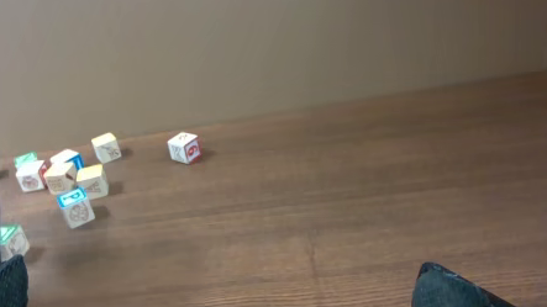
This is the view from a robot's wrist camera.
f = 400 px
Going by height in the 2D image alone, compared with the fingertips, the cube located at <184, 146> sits higher.
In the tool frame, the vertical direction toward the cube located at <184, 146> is down.
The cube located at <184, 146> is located 42.8 cm from the end effector's fingertips.
